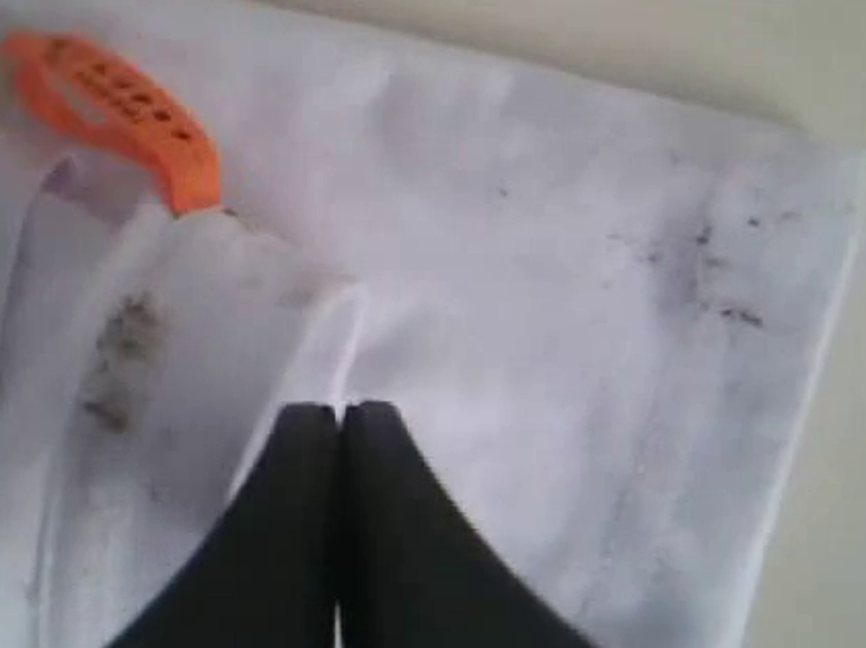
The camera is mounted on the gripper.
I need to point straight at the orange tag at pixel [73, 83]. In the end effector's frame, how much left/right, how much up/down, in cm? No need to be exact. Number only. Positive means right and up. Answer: (-5, 3)
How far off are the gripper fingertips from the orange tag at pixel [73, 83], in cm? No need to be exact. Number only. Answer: 9
